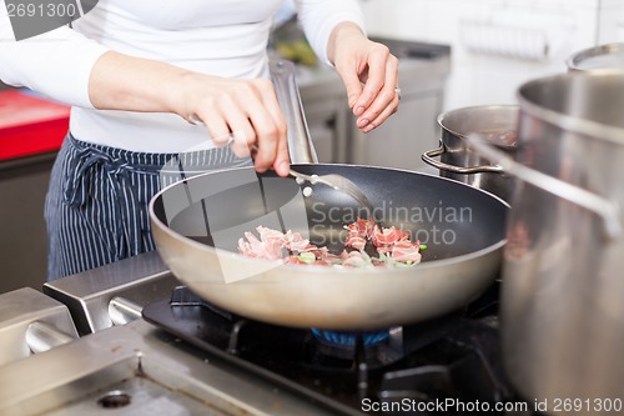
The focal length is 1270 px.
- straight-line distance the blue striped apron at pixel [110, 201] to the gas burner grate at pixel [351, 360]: 1.9 feet.
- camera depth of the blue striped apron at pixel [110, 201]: 5.4 feet.
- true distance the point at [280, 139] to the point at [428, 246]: 0.8 feet.
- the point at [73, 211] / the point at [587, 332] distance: 2.7 feet.
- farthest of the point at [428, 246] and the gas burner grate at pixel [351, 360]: The point at [428, 246].
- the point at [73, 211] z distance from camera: 5.5 feet.
